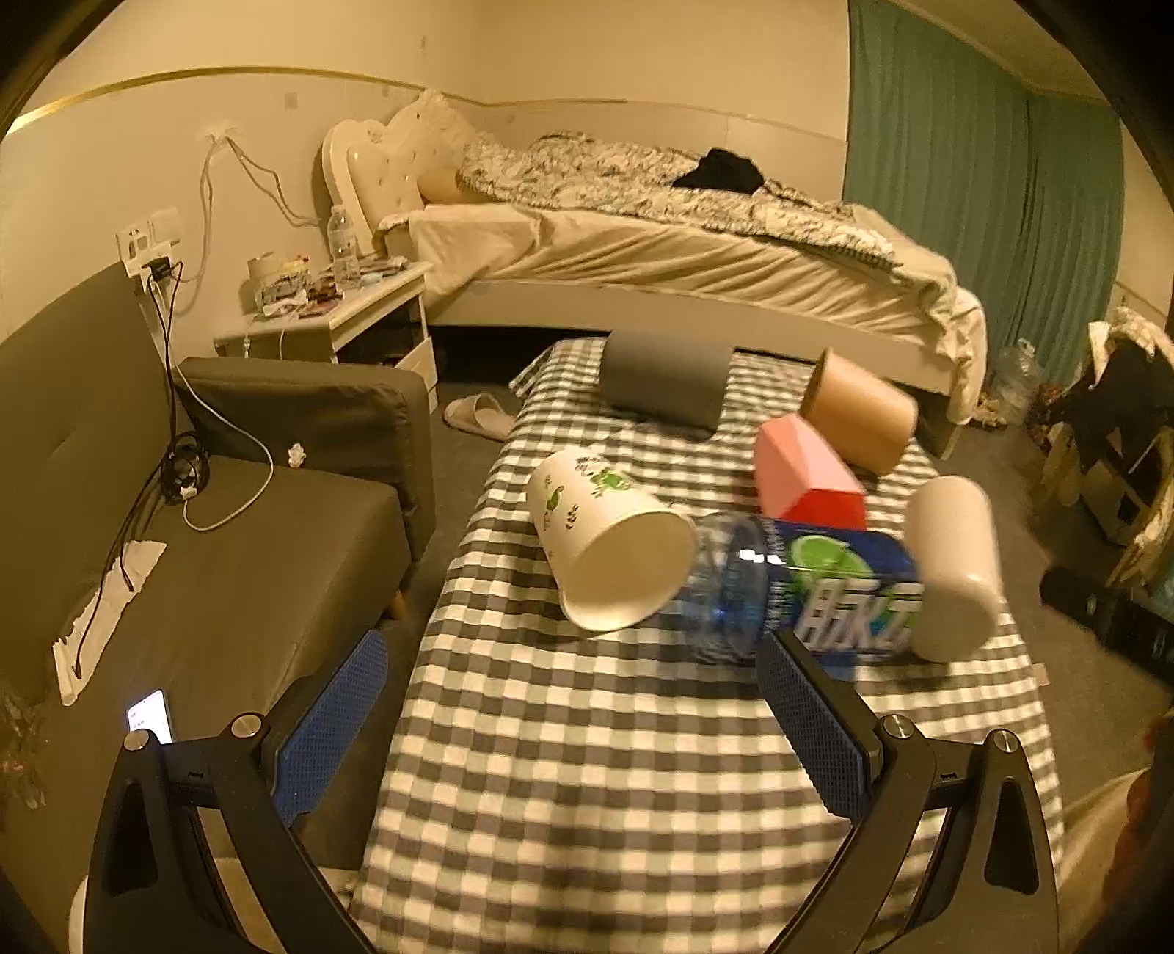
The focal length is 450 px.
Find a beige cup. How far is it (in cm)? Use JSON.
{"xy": [617, 548], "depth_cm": 19.7}
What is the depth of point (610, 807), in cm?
15.4
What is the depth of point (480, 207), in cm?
111.4
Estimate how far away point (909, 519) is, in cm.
22.7
